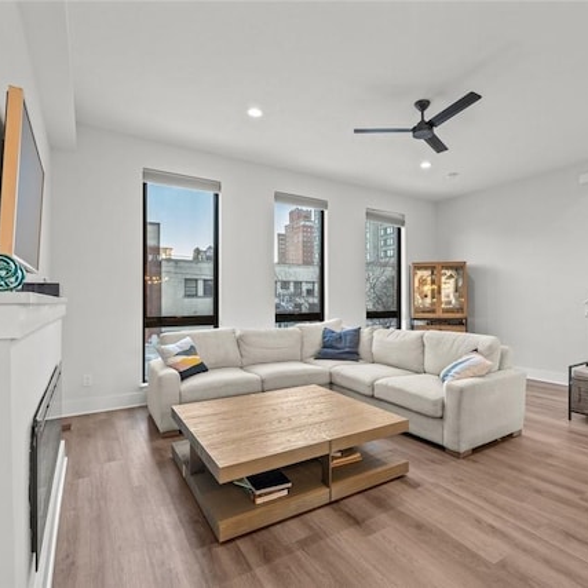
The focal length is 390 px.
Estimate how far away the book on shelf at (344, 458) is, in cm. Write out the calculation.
Opposite edges: (330, 460), (361, 453)
True span ≈ 20.7 cm
Span in pixels = sqrt((361 - 330)^2 + (460 - 453)^2) = 32 px
Distance from the camera = focal length * true span / span in pixels = 390 * 20.7 / 32 = 252.3 cm
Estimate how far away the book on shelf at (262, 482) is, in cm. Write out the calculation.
Opposite edges: (236, 485), (284, 473)
True span ≈ 27.9 cm
Span in pixels = sqrt((284 - 236)^2 + (485 - 473)^2) = 49 px
Distance from the camera = focal length * true span / span in pixels = 390 * 27.9 / 49 = 222.1 cm
